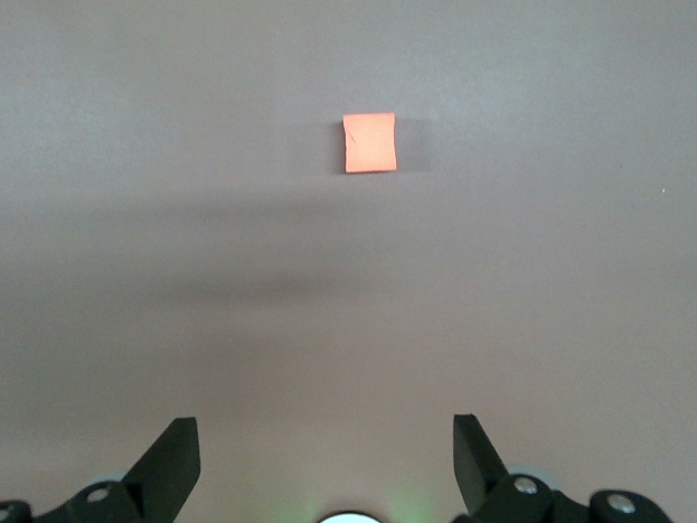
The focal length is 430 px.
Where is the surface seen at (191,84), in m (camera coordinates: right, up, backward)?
(-0.197, 0.222, -0.545)

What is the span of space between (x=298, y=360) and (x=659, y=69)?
1.969ft

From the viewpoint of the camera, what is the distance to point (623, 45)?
511mm

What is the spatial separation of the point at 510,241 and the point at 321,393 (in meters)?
0.350

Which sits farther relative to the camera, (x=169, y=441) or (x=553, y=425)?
(x=553, y=425)

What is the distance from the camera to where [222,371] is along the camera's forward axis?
0.646m

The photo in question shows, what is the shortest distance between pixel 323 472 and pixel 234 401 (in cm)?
18.3

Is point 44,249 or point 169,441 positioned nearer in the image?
point 169,441

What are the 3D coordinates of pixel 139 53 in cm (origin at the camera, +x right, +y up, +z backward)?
(-25.9, 25.8, -53.8)

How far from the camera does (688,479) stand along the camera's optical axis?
660mm

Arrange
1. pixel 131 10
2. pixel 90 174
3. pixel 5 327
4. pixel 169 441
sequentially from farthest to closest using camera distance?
pixel 5 327 → pixel 90 174 → pixel 131 10 → pixel 169 441

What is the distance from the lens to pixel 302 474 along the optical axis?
0.687 m

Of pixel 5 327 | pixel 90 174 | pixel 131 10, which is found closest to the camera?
pixel 131 10

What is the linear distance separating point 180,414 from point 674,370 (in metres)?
0.738

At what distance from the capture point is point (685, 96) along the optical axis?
52.2 centimetres

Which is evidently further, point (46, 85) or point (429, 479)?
point (429, 479)

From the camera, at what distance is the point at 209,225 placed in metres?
0.591

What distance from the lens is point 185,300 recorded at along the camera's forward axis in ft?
2.035

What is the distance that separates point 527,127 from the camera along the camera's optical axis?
540 millimetres

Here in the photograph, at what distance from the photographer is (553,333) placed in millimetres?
609

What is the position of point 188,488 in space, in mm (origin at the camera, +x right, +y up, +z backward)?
(-53, -75, -142)

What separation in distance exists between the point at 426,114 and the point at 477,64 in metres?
0.083

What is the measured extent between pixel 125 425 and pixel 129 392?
0.191ft
